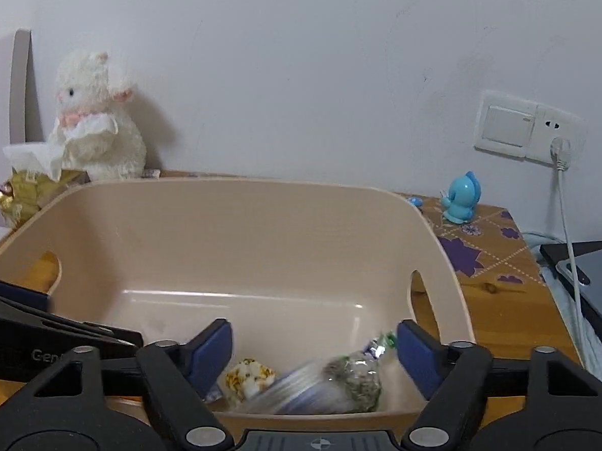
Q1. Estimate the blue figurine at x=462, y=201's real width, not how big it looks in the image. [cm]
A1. The width of the blue figurine at x=462, y=201 is 4.5 centimeters.

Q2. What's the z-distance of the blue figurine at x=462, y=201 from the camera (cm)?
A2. The blue figurine at x=462, y=201 is at a depth of 48.0 centimeters.

